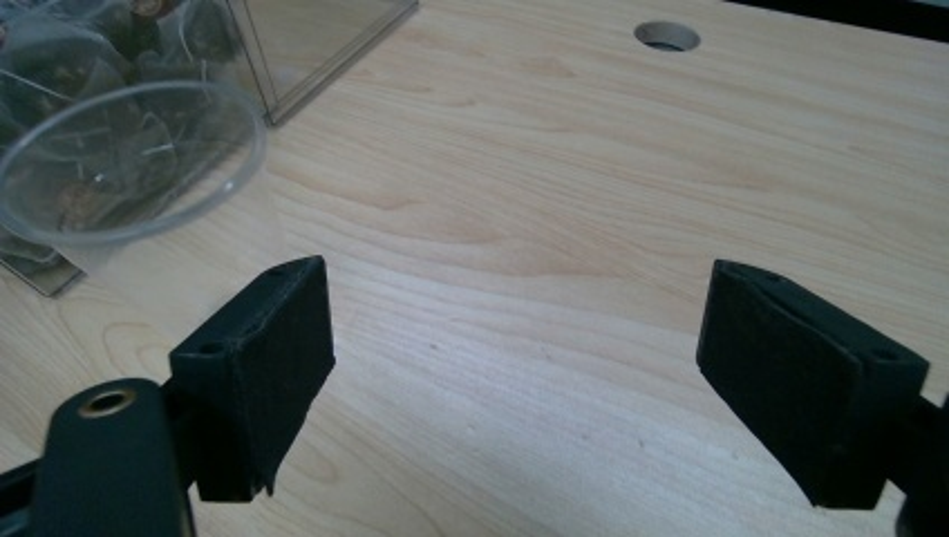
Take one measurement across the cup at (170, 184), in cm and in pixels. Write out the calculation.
Actual span ≈ 6.6 cm
Edges: (72, 260), (260, 116)
Span in pixels = sqrt((260 - 72)^2 + (260 - 116)^2) = 237 px
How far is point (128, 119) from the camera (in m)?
0.158
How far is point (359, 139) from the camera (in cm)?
29.0
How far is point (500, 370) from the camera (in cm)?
19.6
